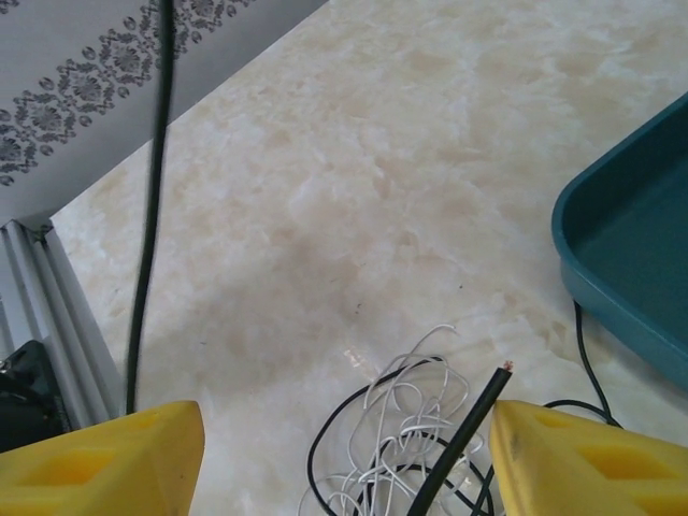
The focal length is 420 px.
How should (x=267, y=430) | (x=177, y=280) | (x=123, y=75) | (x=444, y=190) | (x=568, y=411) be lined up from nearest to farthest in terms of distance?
(x=568, y=411)
(x=267, y=430)
(x=444, y=190)
(x=177, y=280)
(x=123, y=75)

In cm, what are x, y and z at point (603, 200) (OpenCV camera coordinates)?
(17.7, -4.2, 28.6)

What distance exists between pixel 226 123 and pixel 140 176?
0.122 m

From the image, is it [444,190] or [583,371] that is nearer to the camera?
[583,371]

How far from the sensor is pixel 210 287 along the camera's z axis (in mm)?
389

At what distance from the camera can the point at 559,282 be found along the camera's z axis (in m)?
0.299

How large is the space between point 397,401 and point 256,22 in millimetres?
550

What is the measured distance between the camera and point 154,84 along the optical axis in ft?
1.819

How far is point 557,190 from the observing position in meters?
0.335

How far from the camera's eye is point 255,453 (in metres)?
0.302

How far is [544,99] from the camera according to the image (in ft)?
1.258

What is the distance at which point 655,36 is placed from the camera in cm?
38.2

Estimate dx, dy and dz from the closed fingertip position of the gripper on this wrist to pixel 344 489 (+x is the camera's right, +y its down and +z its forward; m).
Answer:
(0.000, 0.113, 0.181)

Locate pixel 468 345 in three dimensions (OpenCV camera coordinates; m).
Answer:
(0.087, 0.058, 0.297)

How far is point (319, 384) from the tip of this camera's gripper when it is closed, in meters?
0.228

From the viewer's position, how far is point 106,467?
0.213 ft

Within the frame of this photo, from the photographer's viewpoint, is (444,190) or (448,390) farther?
(444,190)

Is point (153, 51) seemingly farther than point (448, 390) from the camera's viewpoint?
Yes

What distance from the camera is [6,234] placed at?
20.82 inches

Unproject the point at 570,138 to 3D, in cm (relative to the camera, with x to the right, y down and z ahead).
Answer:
(19.1, -10.5, 35.5)

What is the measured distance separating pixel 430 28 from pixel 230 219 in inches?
12.46

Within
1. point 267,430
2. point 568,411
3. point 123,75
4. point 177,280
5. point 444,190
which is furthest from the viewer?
point 123,75

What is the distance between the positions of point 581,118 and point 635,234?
124mm

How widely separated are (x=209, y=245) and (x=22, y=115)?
0.964ft

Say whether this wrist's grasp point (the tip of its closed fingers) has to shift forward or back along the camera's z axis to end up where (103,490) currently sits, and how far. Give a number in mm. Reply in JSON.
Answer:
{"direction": "back", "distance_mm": 35}

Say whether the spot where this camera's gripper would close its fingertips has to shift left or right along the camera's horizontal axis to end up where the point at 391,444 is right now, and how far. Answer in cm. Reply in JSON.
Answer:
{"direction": "right", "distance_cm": 3.1}

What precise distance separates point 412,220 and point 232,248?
0.172 m
